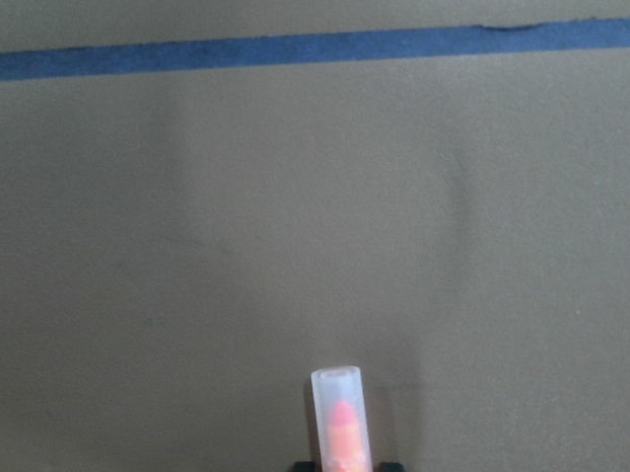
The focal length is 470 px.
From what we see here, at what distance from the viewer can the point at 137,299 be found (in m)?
0.16

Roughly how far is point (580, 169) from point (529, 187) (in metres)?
0.02

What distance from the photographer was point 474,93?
0.525 ft

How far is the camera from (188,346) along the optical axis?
15.8 centimetres

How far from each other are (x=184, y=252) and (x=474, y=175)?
10.1 centimetres

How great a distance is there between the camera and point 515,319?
0.510 feet

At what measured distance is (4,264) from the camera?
161 mm

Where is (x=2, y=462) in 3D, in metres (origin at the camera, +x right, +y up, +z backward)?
(-0.105, -0.076, -0.157)

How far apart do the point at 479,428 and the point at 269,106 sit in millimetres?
128

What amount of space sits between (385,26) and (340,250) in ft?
0.26

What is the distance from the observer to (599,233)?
6.16 inches

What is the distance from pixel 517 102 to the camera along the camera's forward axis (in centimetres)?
16.0

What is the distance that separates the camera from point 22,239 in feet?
0.53

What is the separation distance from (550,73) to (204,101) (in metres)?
0.12

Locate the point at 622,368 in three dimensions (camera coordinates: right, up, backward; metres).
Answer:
(0.101, -0.044, -0.154)

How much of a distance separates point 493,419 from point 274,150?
0.12 m

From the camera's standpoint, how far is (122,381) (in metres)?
0.16

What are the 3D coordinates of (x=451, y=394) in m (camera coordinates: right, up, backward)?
(0.045, -0.052, -0.155)
